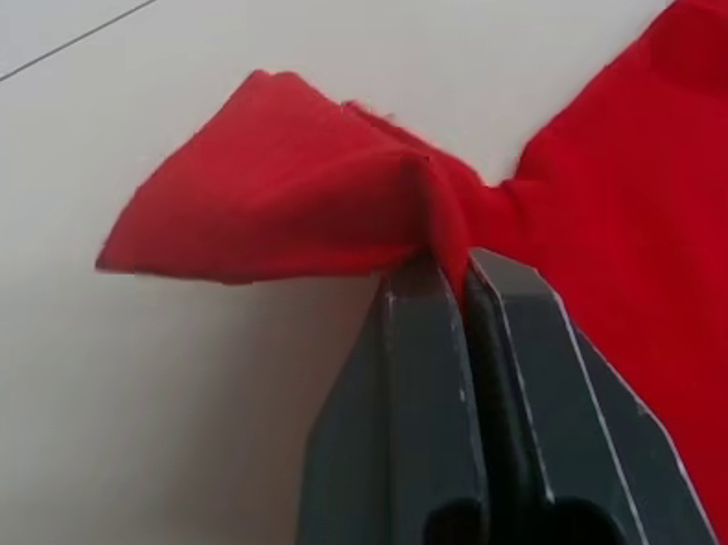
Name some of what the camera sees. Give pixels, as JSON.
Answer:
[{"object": "t-shirt", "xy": [703, 253]}]

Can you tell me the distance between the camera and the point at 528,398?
64 mm

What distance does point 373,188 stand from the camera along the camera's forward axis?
86 mm

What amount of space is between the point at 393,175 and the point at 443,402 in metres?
0.032

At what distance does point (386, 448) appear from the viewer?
0.201 ft

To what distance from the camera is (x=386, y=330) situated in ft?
0.229

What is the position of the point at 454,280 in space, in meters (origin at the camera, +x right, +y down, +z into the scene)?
(0.010, 0.001, 0.079)

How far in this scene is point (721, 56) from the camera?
0.183 meters

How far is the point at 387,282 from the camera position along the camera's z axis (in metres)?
0.076

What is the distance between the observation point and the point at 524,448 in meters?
0.061

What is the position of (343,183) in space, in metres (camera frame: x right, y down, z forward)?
(-0.003, -0.011, 0.088)

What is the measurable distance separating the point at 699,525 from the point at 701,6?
0.590ft

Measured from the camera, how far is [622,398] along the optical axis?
6.5 centimetres

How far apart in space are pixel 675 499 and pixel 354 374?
0.028 m
